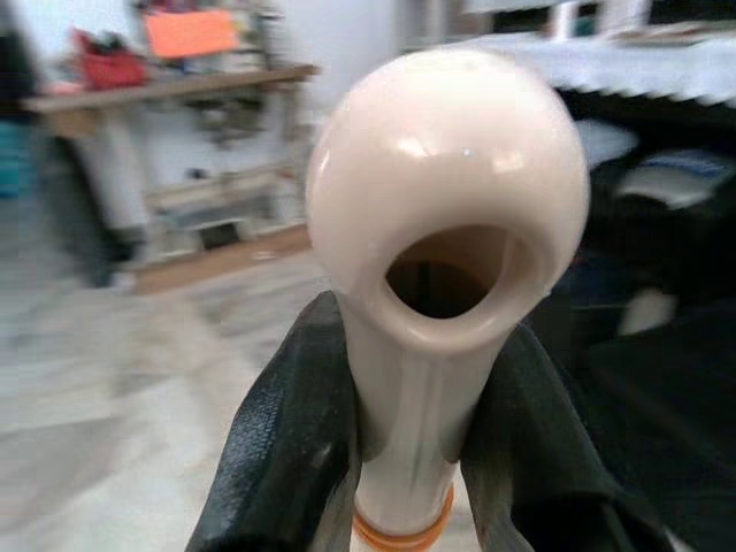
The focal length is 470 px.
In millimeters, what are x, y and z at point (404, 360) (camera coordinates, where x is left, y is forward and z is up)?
(-4, 58, -10)

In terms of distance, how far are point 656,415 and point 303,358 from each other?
0.997m

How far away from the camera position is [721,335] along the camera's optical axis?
0.939 metres

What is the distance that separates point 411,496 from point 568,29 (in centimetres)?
139.3

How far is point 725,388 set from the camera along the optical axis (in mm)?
881

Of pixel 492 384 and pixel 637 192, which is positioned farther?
pixel 637 192

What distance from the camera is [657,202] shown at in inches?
37.21

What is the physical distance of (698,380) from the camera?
0.886 m

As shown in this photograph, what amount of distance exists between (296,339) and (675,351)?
1.059 metres

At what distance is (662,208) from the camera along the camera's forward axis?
0.941 m

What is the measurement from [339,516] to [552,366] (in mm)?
36

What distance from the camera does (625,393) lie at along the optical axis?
872 mm

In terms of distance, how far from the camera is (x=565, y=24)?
3.871 feet

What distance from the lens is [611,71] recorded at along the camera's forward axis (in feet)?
3.388

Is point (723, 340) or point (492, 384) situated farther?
point (723, 340)

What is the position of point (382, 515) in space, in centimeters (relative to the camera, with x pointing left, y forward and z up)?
(-0.3, 9.1, -4.7)

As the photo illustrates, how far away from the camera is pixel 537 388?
0.209 ft

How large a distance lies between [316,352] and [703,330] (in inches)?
44.55

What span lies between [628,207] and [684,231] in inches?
4.59

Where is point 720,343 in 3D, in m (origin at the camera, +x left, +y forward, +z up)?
(-0.711, 0.925, -0.130)

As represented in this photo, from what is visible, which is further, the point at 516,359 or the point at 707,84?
the point at 707,84
